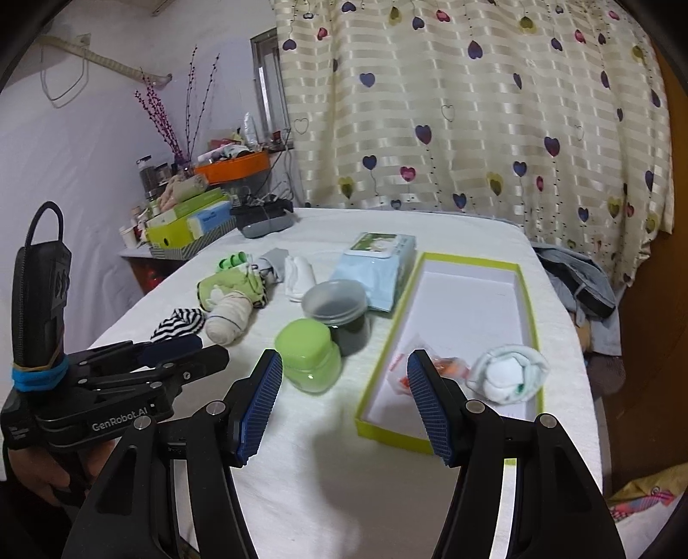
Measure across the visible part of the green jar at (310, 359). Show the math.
Physical size ~ 7.3 cm
Opposite edges: (297, 320), (321, 392)
Size in the image = sqrt((321 - 297)**2 + (392 - 320)**2) = 76 px
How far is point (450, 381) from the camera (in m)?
0.09
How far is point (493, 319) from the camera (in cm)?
29.0
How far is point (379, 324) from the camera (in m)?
0.32
